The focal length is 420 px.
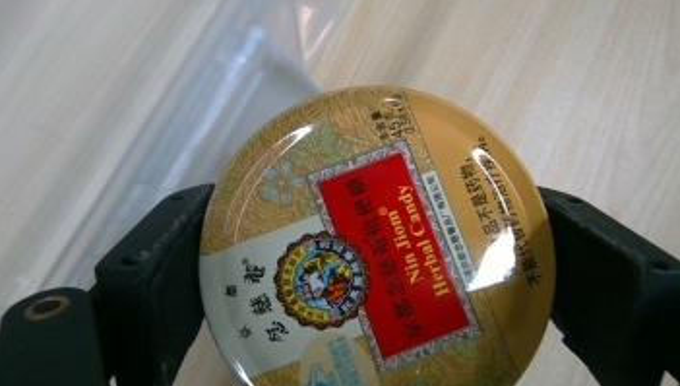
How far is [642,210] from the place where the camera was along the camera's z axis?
199mm

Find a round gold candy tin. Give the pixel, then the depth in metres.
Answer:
[376,251], 0.078 metres

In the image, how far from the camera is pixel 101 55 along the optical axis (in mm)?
208

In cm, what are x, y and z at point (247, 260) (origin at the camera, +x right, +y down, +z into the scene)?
(-1.7, 1.3, 7.8)

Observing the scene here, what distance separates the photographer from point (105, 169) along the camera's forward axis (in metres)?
0.198

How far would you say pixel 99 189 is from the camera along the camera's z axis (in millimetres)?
196

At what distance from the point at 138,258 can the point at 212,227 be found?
0.052 ft

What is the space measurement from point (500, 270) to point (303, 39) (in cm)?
17.0

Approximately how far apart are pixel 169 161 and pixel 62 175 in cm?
5.1

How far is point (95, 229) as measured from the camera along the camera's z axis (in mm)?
192

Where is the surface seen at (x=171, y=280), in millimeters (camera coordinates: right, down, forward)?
(-29, 15, 73)

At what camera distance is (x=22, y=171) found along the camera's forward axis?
196 millimetres

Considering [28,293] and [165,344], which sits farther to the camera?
[28,293]

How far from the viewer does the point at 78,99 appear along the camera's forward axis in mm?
204

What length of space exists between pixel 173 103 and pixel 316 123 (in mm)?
150

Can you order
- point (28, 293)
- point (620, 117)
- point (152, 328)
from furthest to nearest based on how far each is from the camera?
1. point (620, 117)
2. point (28, 293)
3. point (152, 328)

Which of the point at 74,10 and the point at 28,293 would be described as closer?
the point at 28,293

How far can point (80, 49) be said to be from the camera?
0.685 ft
